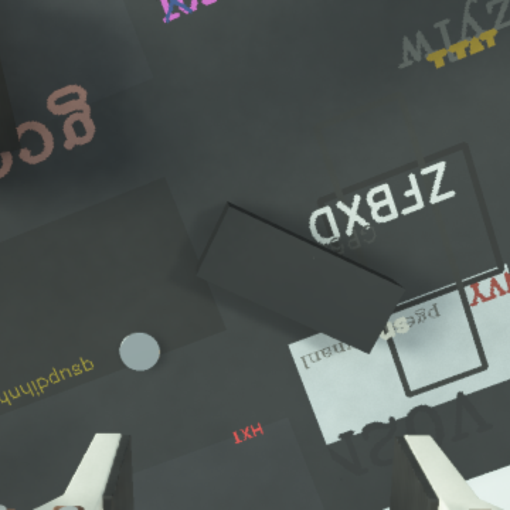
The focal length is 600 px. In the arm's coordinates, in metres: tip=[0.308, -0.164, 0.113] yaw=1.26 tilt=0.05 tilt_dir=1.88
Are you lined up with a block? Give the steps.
Block: at (298, 278)
Going straight down, the gripper lands at: (229, 302)
Offset right in the picture ≈ 0.033 m
Offset up in the picture ≈ 0.019 m
Picture right, in the arm's axes = (cos(yaw), sin(yaw)) = (cos(1.26), sin(1.26)) = (0.306, 0.952)
Picture up, in the arm's axes = (-sin(yaw), cos(yaw)) = (-0.952, 0.306)
Move = offset right × picture right + offset up × picture up = 0.033 × (0.306, 0.952) + 0.019 × (-0.952, 0.306) = (-0.008, 0.037) m
Target = tip + move = (0.308, -0.164) + (-0.008, 0.037) = (0.300, -0.127) m
Distance to move = √((-0.008)² + 0.037²) = 0.038 m
Lined up (within 0.02 m)? 0.038 ≥ 0.02, so no
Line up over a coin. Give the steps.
Coin: at (139, 352)
Going straight down, the gripper lands at: (229, 302)
Offset right in the picture ≈ -0.048 m
Offset up in the picture ≈ -0.026 m
Picture right, in the arm's axes = (cos(yaw), sin(yaw)) = (cos(1.26), sin(1.26)) = (0.306, 0.952)
Picture up, in the arm's axes = (-sin(yaw), cos(yaw)) = (-0.952, 0.306)
Move = offset right × picture right + offset up × picture up = -0.048 × (0.306, 0.952) + (-0.026) × (-0.952, 0.306) = (0.010, -0.054) m
Target = tip + move = (0.308, -0.164) + (0.010, -0.054) = (0.318, -0.218) m
Distance to move = √(0.010² + (-0.054)²) = 0.055 m
Lined up before moving (within 0.02 m)? 0.055 ≥ 0.02, so no
